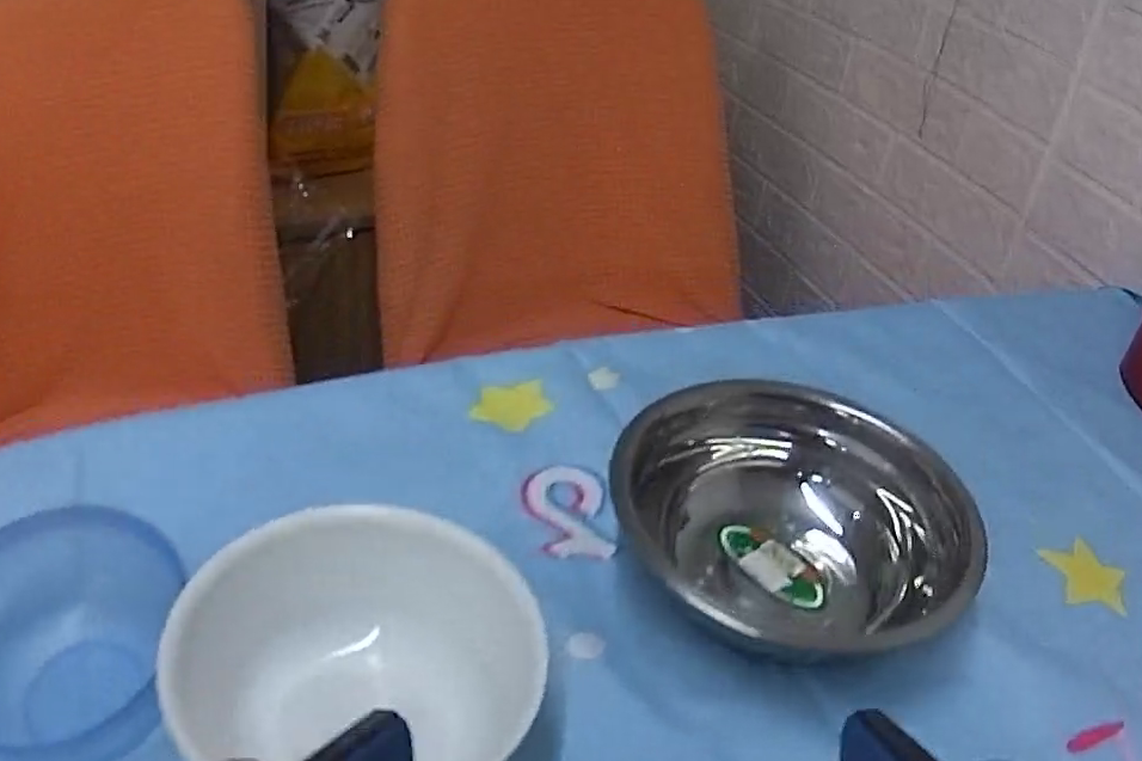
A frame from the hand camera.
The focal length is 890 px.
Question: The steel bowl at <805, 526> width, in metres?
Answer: 0.143 metres.

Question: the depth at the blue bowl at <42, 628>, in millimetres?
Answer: 270 millimetres.

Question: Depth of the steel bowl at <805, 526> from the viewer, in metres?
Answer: 0.374 metres.

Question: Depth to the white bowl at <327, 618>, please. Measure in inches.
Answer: 11.3 inches.

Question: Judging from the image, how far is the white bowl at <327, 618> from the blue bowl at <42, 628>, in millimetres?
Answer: 118 millimetres.

